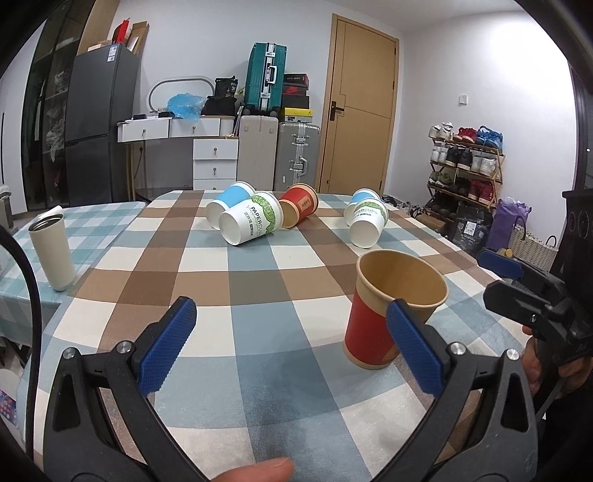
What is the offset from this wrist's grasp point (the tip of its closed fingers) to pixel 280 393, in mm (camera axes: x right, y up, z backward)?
(-8, -90, -18)

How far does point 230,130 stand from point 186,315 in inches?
72.69

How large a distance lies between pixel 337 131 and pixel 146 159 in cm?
214.6

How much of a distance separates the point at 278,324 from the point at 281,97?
2.004 meters

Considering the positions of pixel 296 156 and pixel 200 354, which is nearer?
pixel 200 354

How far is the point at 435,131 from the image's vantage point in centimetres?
174.0

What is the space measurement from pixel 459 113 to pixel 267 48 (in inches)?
79.91

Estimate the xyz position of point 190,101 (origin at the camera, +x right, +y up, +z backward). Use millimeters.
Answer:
(-833, 1114, -1514)

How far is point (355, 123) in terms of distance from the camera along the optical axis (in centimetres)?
249.5

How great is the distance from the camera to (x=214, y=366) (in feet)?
0.540

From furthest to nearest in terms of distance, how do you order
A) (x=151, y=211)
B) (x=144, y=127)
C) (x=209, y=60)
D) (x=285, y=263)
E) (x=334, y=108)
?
(x=334, y=108) > (x=209, y=60) > (x=144, y=127) > (x=151, y=211) > (x=285, y=263)

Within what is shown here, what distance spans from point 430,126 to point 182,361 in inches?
118.06

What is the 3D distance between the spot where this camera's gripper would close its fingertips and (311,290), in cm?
15.6

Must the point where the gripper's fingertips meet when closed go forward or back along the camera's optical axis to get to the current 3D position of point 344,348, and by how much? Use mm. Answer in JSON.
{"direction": "forward", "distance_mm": 61}

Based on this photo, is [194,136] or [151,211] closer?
[151,211]

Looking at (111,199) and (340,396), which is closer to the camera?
(340,396)

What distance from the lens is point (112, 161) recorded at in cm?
145.4

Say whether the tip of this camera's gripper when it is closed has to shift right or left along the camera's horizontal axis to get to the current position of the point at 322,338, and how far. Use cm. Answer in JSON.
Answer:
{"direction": "right", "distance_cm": 3.1}

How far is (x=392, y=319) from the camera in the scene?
0.347ft

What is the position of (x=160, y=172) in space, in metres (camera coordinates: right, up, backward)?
(-1.336, 0.650, -1.994)

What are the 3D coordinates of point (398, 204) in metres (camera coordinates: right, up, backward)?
(1.254, 0.364, -2.454)

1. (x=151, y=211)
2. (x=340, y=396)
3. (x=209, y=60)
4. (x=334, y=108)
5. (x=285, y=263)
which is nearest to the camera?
(x=340, y=396)

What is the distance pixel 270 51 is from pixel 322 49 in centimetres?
103.0

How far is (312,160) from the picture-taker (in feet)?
6.079

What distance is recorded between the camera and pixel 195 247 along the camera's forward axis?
1.157 feet

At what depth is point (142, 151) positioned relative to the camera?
1.851 meters

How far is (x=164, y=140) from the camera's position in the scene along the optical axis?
1871mm
